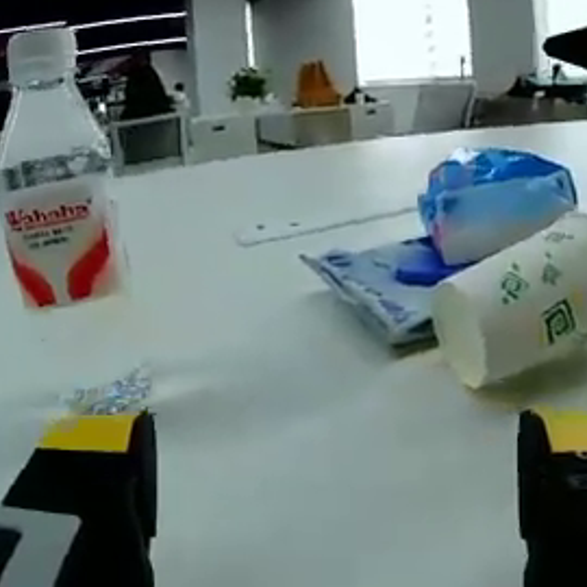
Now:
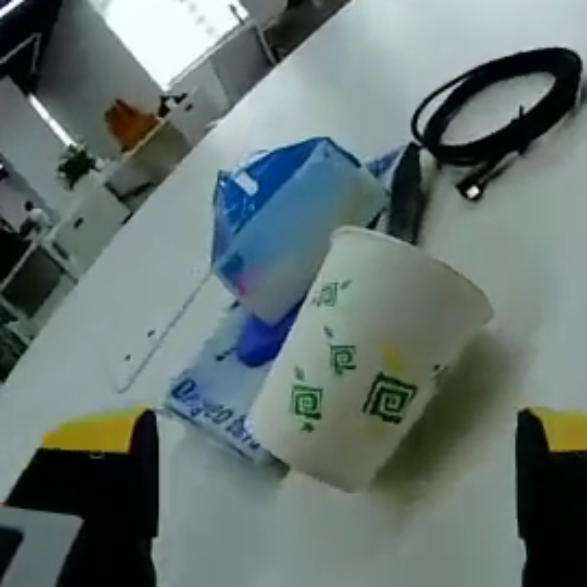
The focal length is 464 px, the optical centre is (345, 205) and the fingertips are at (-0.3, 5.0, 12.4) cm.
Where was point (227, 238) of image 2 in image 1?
[461, 182]
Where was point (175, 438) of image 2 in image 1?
[311, 289]
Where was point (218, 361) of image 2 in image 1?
[374, 265]
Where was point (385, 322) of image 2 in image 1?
[582, 276]
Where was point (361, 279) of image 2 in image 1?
[581, 242]
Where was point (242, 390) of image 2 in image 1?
[391, 289]
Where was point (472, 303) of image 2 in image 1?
out of view
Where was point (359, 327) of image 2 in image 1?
[568, 266]
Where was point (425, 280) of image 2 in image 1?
out of view
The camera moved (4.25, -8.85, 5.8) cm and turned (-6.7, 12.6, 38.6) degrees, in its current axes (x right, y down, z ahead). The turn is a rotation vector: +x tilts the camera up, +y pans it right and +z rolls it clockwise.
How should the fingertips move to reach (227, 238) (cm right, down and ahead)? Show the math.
Same point in image 1: (461, 182)
Lens distortion: small
With the camera's turn undone = (461, 182) rotated by (6.7, -12.6, -38.6) degrees = (308, 98)
Parallax in y = 98 - 238 = -140 px
Pixels from centre = 98 - 205 = -107 px
Depth = (focal length · move down - pixels from centre · move ahead) / parallax = (464 · (-8.85) - (-107) · 5.8) / (-140) = (-4106.4 - (-620.6)) / (-140) = -3485.8 / (-140) = 24.9 cm
Right of the camera ≈ -6.5 cm
Down from the camera ≈ 1.8 cm
Offset = (right, down, depth) - fingertips = (-6.5, 1.8, 24.9) - (-0.3, 5.0, 12.4) = (-6.2, -3.2, 12.5) cm
Is that point where the fingertips would close? no
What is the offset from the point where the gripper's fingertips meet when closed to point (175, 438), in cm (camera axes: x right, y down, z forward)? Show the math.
Same point in image 1: (311, 289)
Lens distortion: too large to triangulate
Estimated depth ≈ 25.9 cm
Right of the camera ≈ -11.1 cm
Down from the camera ≈ 15.1 cm
Offset = (right, down, depth) - fingertips = (-11.1, 15.1, 25.9) - (-0.3, 5.0, 12.4) = (-10.8, 10.1, 13.5) cm
Is that point where the fingertips would close? no
